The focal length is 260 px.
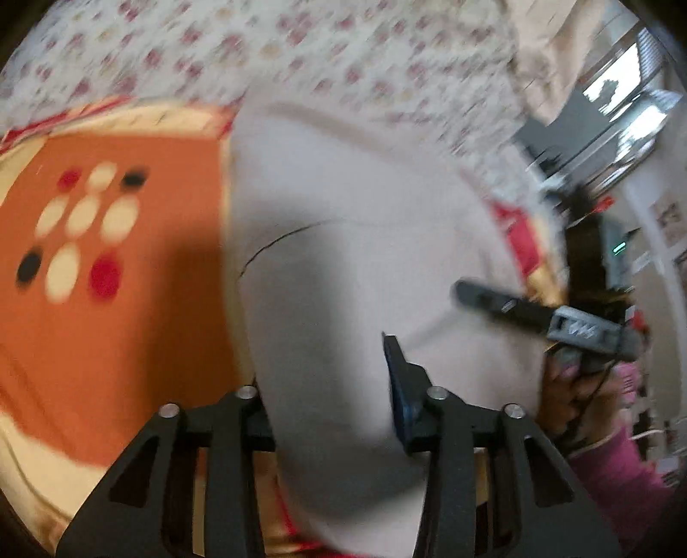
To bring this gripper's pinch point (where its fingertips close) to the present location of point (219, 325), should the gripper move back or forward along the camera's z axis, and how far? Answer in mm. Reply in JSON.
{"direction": "forward", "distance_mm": 24}

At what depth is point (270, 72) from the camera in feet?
0.911

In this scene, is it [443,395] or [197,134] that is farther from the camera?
[197,134]

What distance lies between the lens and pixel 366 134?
0.610 feet

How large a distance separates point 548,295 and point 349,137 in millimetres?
405

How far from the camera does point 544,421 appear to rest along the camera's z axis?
0.507ft

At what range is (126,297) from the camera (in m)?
0.128

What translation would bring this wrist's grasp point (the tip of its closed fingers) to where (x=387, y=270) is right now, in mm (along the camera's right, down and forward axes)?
(25, -40, 7)

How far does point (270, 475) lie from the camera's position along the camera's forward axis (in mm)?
108

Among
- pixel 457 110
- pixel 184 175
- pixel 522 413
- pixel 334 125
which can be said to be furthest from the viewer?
pixel 457 110

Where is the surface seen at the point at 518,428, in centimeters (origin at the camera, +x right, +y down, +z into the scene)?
(5.2, 4.3, 5.6)

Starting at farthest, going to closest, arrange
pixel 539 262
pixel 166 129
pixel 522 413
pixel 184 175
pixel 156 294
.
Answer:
pixel 539 262
pixel 166 129
pixel 184 175
pixel 156 294
pixel 522 413

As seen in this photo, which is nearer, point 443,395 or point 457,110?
point 443,395

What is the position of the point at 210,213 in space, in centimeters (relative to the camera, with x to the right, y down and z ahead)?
(-10.6, -5.6, 19.4)

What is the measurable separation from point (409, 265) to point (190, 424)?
13.2 centimetres

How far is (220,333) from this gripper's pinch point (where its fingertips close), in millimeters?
78

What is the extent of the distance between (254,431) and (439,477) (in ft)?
0.177

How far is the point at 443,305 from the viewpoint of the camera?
0.146m

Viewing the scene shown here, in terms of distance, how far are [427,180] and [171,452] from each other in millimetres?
223

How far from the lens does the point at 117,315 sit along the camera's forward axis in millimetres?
120

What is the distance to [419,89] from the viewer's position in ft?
1.311

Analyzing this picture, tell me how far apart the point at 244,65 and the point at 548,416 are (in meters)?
0.525

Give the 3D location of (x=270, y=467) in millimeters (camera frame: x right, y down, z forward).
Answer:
(-36, 97, 110)

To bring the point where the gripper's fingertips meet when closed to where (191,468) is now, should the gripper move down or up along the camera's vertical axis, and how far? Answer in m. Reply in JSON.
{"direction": "down", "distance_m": 0.022}

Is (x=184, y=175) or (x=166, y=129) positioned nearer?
(x=184, y=175)

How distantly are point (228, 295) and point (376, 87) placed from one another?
41.7 cm

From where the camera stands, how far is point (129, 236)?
14.6 centimetres
